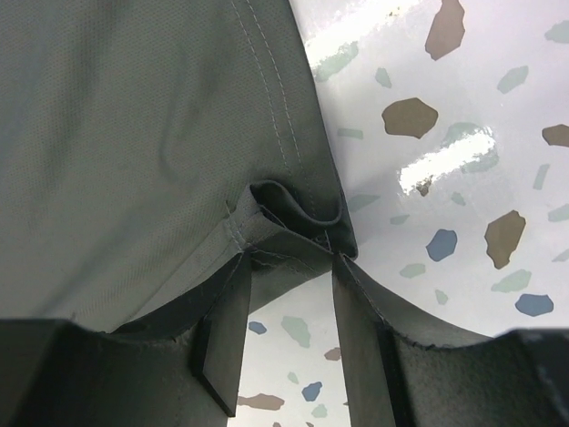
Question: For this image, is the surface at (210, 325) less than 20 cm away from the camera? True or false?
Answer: true

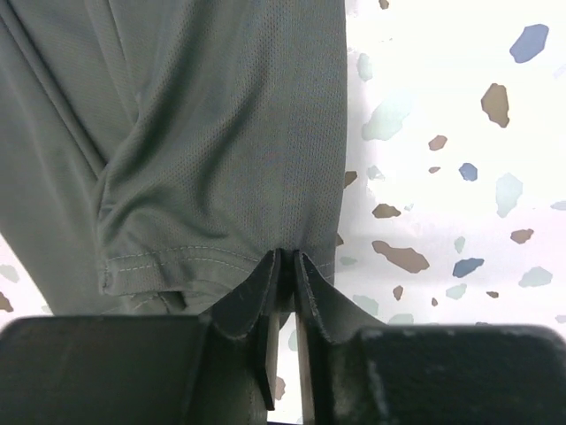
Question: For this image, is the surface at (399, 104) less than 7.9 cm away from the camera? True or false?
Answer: false

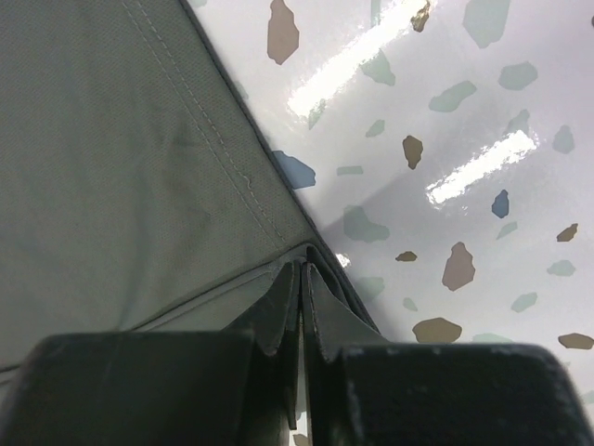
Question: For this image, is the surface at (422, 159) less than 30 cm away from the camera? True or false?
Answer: true

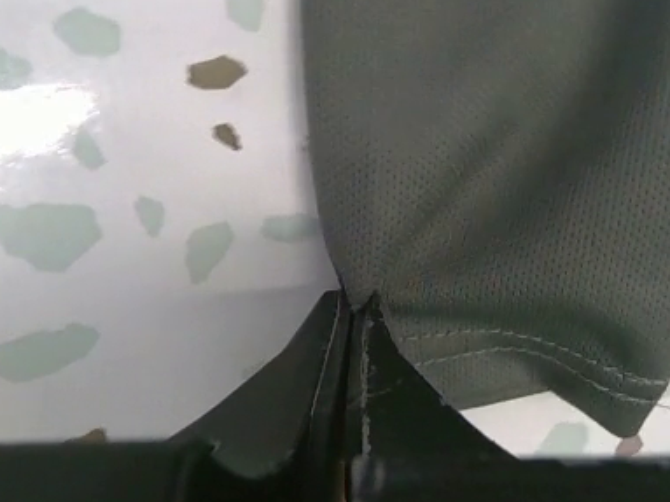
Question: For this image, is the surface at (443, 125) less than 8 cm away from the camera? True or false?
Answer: false

